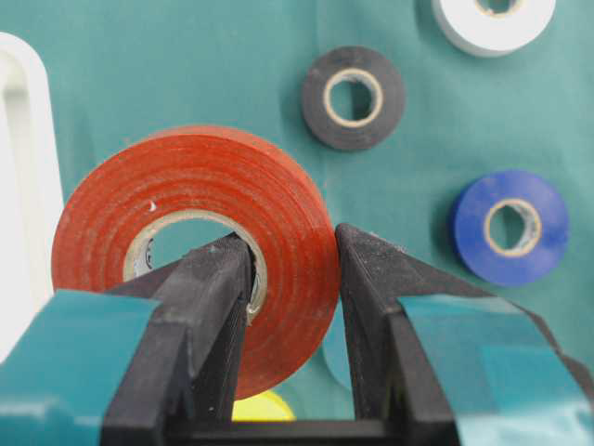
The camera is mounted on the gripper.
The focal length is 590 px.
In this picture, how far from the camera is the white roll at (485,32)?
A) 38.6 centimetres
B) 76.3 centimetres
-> A) 38.6 centimetres
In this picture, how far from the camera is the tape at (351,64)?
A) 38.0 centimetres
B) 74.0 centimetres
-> A) 38.0 centimetres
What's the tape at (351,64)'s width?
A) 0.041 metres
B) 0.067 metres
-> B) 0.067 metres
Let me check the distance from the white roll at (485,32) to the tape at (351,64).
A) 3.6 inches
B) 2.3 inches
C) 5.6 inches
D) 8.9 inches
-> A) 3.6 inches
